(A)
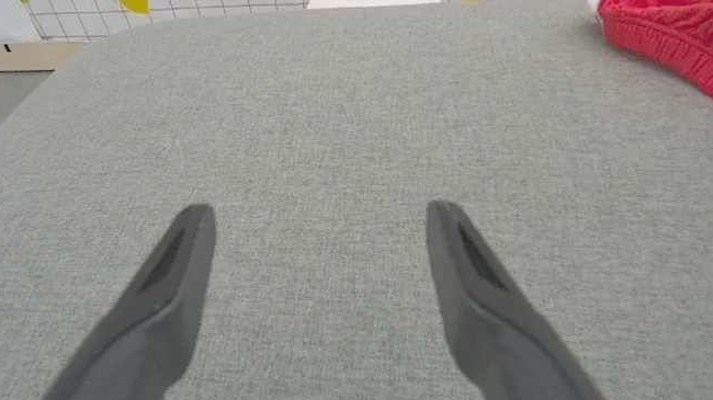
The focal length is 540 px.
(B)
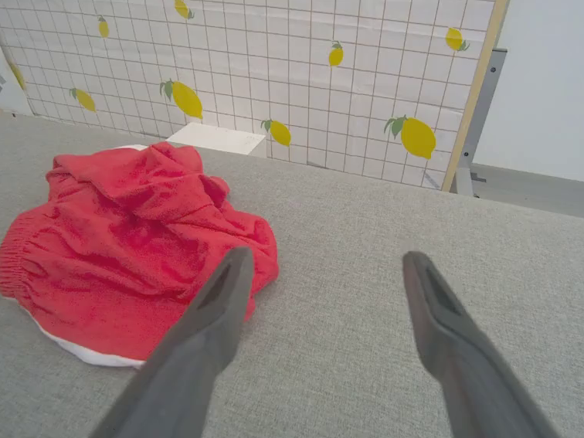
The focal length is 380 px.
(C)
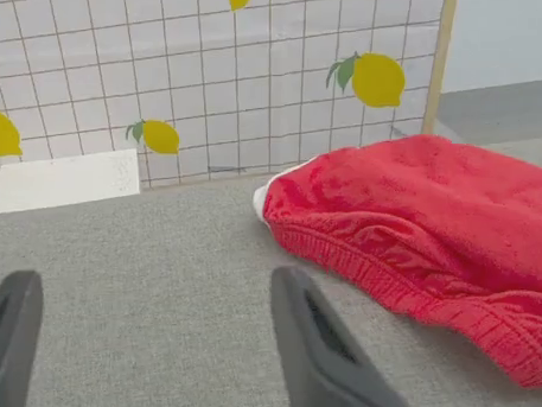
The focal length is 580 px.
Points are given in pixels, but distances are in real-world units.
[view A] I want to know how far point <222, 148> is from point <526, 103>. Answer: Just about 157mm.
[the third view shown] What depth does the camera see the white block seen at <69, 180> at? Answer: About 806mm.
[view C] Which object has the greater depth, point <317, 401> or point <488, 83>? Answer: It would be point <488, 83>.
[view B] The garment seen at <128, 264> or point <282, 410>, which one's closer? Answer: Point <282, 410>, I think.
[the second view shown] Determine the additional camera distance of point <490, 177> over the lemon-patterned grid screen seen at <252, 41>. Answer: Estimated 173mm.
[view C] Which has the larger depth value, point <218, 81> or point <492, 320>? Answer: Point <218, 81> sits farther back.
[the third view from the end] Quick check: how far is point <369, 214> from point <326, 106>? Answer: I get 86mm.
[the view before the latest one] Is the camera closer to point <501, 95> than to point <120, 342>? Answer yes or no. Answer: no
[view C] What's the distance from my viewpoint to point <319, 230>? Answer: Close to 306mm.
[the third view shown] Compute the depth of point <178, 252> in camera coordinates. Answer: It's 329mm away.
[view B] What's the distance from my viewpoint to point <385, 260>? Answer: 294mm from the camera.
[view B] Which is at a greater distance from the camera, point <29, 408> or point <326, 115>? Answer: That's point <326, 115>.
